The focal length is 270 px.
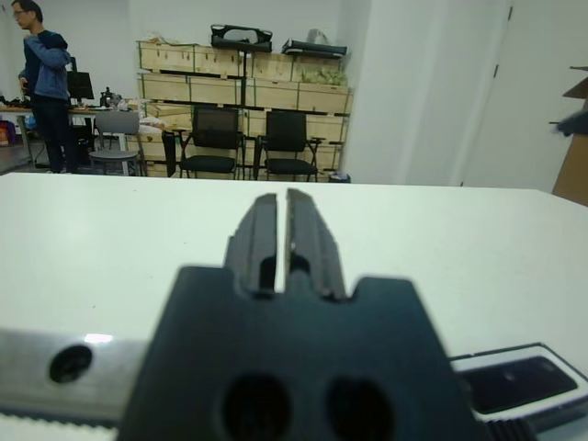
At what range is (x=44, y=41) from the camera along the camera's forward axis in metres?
1.86

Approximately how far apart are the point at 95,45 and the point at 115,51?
0.22m

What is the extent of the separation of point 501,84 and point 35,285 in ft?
10.34

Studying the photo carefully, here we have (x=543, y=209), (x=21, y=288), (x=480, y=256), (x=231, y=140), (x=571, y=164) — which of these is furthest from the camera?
(x=231, y=140)

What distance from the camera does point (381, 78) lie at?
247.3 cm

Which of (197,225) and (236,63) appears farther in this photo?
(236,63)

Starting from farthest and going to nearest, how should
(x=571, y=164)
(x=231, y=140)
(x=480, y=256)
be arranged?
(x=231, y=140) > (x=571, y=164) > (x=480, y=256)

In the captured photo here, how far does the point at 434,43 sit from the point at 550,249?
2.70 metres

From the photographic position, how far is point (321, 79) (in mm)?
2661

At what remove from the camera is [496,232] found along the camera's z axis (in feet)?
1.47

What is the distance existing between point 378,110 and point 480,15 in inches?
43.91

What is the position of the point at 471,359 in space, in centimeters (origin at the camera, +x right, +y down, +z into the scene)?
(13.0, 9.4, 18.2)

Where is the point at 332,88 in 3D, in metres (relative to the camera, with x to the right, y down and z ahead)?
(0.493, -1.280, 2.590)

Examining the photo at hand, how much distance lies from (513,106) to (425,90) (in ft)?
2.30

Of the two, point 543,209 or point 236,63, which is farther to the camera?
point 236,63

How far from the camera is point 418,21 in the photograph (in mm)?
2292

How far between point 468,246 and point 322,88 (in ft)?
8.37

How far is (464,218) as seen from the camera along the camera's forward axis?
0.50 meters

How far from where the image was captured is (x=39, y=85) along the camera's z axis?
1965 mm

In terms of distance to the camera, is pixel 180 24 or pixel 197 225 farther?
pixel 180 24

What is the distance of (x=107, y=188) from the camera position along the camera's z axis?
50.9 cm

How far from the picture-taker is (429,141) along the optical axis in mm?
2696

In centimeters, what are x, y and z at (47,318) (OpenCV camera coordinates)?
(-18.7, 7.7, 21.3)
